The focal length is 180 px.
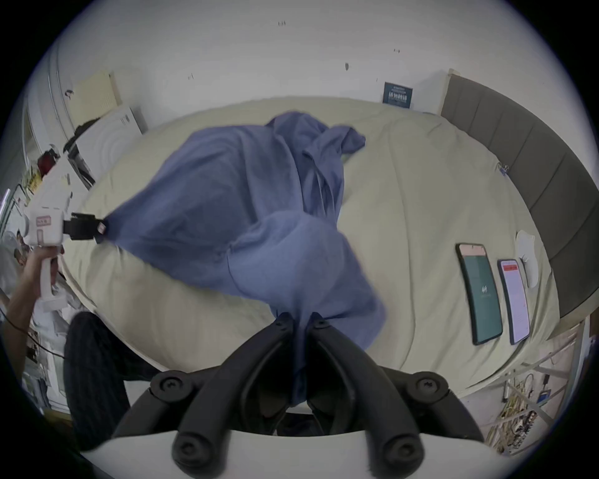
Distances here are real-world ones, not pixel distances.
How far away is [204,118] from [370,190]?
884 mm

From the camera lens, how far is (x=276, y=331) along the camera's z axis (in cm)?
8.3

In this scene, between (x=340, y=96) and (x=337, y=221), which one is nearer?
(x=337, y=221)

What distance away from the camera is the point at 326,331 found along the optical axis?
8.1cm

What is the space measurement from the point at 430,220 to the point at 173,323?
0.419 metres

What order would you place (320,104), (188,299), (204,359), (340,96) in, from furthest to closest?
(340,96) > (320,104) > (188,299) > (204,359)

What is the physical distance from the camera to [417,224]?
9.46 inches

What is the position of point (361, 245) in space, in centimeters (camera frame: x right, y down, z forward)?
(8.3, 0.9, 22.9)

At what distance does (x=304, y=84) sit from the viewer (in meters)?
0.752

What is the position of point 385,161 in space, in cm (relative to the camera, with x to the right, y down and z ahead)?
(18.5, -16.8, 32.9)

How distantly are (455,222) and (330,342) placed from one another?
32.0 centimetres

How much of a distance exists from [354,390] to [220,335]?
0.187 meters

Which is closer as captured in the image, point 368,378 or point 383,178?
point 368,378

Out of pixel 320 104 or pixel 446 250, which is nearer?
pixel 446 250

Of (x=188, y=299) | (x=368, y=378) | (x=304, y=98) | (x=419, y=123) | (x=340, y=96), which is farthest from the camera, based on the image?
(x=340, y=96)

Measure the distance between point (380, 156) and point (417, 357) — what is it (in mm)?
377

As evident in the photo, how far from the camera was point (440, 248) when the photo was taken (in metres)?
0.214

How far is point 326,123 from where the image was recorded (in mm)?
449

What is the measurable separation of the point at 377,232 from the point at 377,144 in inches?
10.65

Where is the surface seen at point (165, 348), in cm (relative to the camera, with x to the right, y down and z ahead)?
(-17.9, 14.6, 16.2)

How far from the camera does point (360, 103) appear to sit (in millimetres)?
639

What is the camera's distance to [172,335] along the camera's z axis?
0.173 metres

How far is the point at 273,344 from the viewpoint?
0.072 metres
